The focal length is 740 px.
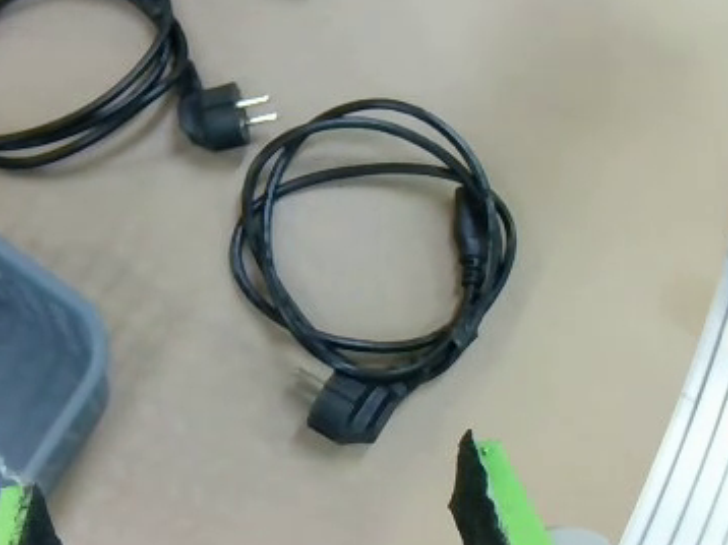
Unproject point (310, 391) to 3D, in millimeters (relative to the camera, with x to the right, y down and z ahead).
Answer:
(-29, 64, 396)

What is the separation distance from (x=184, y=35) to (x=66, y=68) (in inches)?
2.99

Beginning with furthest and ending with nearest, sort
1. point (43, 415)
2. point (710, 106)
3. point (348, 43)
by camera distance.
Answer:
1. point (710, 106)
2. point (348, 43)
3. point (43, 415)

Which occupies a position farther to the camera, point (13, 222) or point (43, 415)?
point (13, 222)

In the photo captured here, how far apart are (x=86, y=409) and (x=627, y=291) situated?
0.34m

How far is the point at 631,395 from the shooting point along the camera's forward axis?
440 mm

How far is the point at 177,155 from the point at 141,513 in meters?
0.20

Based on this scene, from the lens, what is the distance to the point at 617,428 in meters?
0.43

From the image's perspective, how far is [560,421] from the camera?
1.391ft

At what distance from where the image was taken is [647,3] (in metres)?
0.53

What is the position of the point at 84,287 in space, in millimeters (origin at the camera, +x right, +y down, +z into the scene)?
(-151, 8, 382)

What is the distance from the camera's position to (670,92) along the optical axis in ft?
1.68

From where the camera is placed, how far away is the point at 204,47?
435 mm

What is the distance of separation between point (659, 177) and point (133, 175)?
1.145 feet

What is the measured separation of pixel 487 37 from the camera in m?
0.48

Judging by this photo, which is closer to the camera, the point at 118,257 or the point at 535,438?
the point at 118,257

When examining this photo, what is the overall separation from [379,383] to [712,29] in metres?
0.42

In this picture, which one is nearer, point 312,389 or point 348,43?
point 312,389

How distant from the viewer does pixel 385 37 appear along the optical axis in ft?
1.53

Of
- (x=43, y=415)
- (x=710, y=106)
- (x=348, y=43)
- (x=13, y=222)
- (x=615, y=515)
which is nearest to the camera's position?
(x=43, y=415)

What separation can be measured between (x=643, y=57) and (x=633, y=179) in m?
0.11

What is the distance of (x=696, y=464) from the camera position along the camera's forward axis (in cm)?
60.0

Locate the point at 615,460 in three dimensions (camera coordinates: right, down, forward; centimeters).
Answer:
(15.6, 11.3, 42.6)
